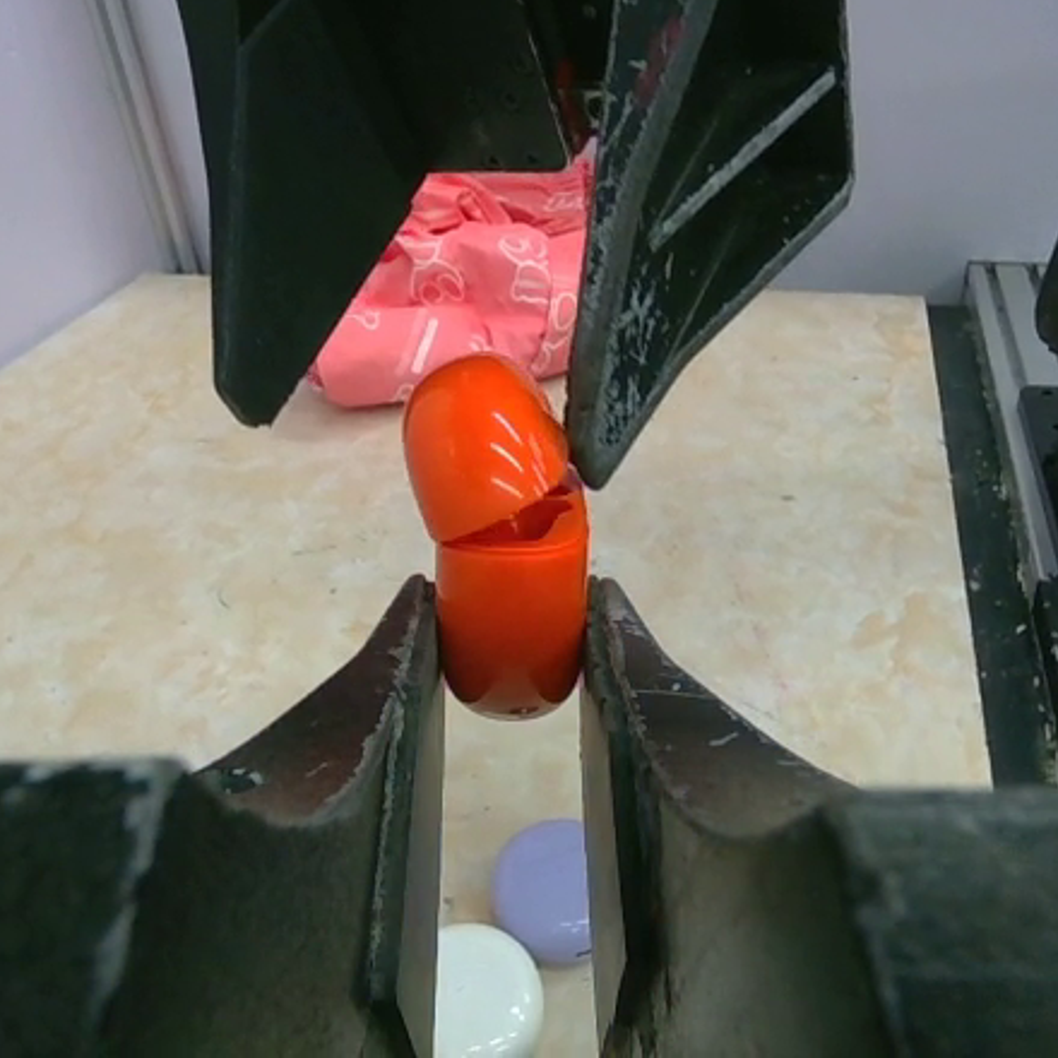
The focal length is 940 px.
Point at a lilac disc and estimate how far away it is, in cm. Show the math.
Location: (539, 902)
Opposite edges: (536, 826), (543, 963)
Size in pixels = √((543 − 536)² + (963 − 826)²) = 137 px
Real size ≈ 4.4 cm
Depth = focal length × real size ÷ size in pixels = 940 × 4.4 ÷ 137 = 30.2 cm
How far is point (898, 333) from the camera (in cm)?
66.6
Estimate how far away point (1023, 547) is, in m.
0.467
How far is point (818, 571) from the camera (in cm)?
46.4
